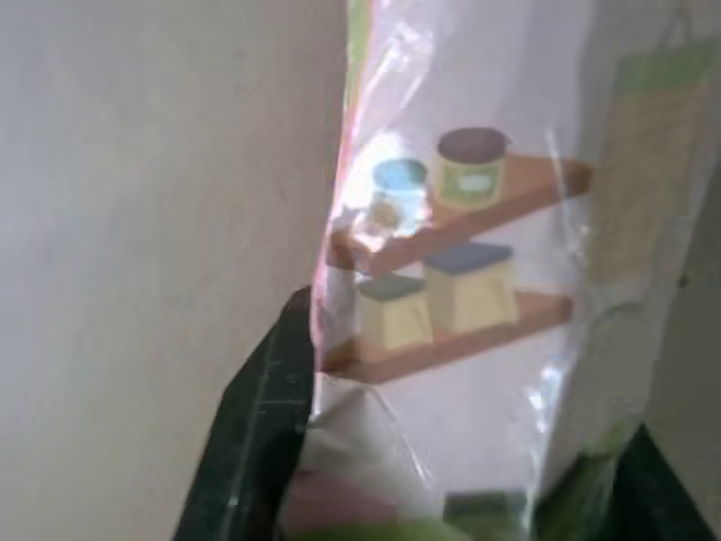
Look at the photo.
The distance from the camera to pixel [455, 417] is 5.9 cm.
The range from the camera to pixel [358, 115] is 6.2 cm.
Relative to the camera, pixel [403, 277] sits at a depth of 6.0 cm.
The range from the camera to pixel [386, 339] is 6.0 cm.
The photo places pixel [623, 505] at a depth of 6.3 cm.
